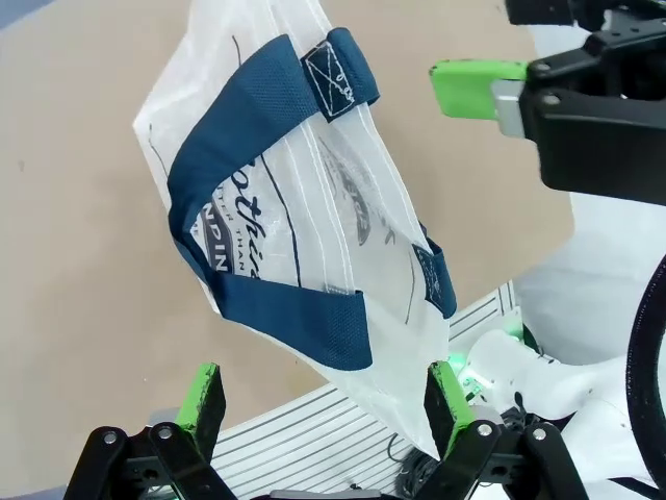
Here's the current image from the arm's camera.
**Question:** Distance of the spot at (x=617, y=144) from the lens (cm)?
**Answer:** 8.2

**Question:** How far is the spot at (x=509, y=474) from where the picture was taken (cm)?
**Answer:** 9.1

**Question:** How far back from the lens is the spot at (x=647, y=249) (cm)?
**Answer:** 63.9

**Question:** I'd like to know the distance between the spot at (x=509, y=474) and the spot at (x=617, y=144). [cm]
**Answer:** 10.3

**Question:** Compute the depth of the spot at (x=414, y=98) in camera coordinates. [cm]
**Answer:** 51.3

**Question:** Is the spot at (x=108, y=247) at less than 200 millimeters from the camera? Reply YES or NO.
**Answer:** NO

